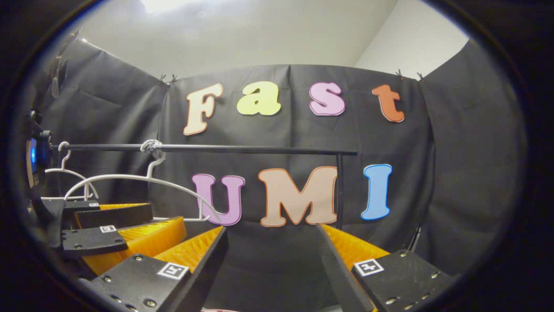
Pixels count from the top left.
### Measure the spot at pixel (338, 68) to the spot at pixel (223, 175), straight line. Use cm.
Roughly 103.3 cm.

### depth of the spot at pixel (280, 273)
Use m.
Roughly 0.617 m.

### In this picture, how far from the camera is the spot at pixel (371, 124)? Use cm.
Roughly 74.6 cm.

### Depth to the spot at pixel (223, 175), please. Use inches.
Roughly 30.1 in.

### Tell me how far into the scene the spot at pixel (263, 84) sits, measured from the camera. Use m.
Roughly 0.916 m.

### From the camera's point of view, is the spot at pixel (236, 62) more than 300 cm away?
No.

